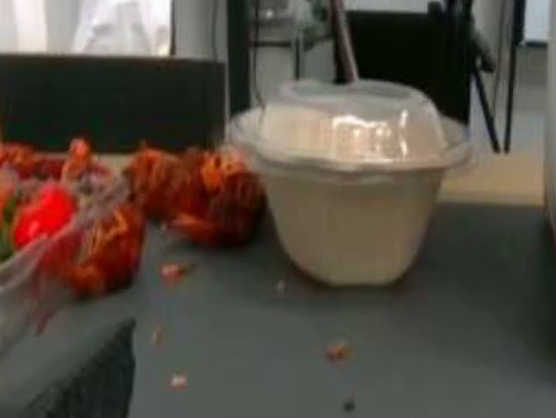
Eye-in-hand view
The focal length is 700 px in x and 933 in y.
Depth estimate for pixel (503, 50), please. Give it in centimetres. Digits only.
252.6
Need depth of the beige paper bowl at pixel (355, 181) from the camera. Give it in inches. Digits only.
14.9
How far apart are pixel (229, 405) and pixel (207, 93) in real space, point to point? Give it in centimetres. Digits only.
52.0
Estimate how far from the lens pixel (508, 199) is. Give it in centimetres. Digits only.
60.6
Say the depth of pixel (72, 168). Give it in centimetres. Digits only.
55.7
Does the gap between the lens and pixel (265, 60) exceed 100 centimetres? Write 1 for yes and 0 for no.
1
